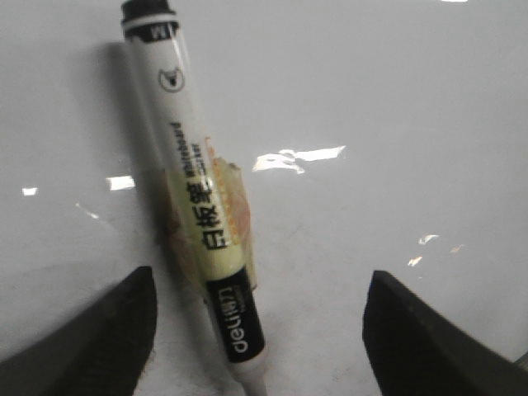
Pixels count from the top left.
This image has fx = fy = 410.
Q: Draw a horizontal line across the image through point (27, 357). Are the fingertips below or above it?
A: Above
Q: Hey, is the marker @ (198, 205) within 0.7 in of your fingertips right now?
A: No
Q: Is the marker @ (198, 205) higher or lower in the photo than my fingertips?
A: Higher
